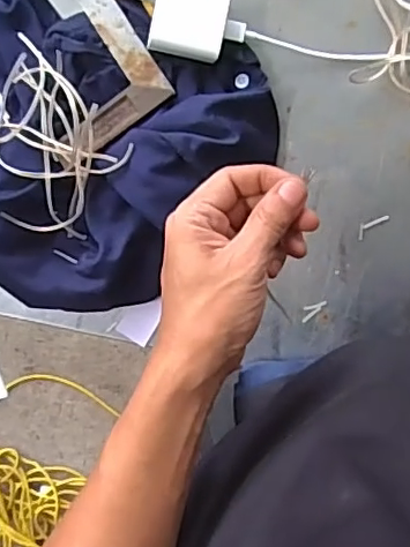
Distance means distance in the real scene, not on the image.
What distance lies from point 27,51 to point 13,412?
3.831ft

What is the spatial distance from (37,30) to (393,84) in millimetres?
302

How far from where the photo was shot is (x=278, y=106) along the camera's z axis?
1.776 ft

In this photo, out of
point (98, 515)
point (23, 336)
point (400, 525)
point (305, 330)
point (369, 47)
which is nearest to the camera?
point (400, 525)

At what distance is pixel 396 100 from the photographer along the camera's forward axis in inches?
20.50

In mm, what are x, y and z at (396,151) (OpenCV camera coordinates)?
(158, -101, 529)

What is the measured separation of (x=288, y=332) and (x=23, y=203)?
0.256 m

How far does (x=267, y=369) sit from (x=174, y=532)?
187mm

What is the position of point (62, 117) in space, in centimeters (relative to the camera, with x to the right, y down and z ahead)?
(-12.0, -13.2, 53.5)

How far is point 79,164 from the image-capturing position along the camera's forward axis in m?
0.529

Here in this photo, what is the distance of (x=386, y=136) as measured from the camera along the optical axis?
1.735 feet

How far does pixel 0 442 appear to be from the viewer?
5.102 feet

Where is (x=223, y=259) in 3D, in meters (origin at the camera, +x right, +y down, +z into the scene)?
(0.010, -0.008, 0.366)

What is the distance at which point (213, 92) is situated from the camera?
521mm

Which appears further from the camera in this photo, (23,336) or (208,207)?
(23,336)

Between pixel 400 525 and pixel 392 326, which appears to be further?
pixel 392 326

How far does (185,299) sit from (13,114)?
0.276m

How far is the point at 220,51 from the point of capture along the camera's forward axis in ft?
1.661

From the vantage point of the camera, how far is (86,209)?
547mm

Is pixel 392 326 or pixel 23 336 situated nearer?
pixel 392 326

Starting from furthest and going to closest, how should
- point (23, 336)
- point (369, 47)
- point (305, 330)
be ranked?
point (23, 336)
point (305, 330)
point (369, 47)

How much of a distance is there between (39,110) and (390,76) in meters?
0.294

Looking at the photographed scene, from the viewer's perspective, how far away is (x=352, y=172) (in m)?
0.541
